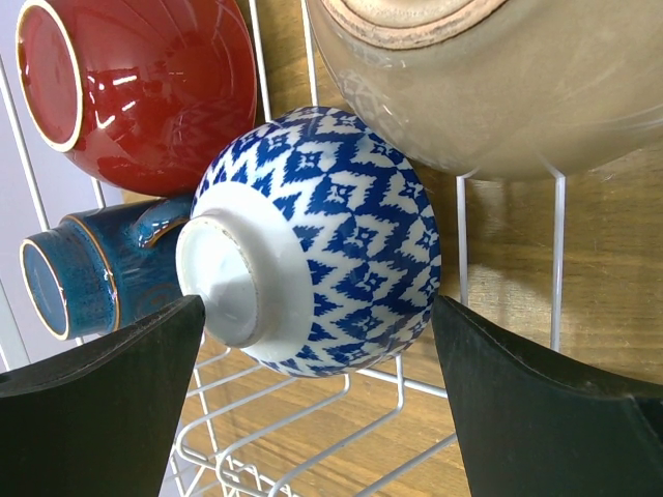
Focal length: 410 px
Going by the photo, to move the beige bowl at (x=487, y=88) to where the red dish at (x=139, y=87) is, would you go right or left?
left

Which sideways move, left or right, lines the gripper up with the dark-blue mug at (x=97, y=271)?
left

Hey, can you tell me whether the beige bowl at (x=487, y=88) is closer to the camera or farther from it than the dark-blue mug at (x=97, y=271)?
closer

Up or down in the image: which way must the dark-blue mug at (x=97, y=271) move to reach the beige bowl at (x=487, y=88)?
up

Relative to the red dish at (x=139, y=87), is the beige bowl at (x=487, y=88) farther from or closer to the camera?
closer

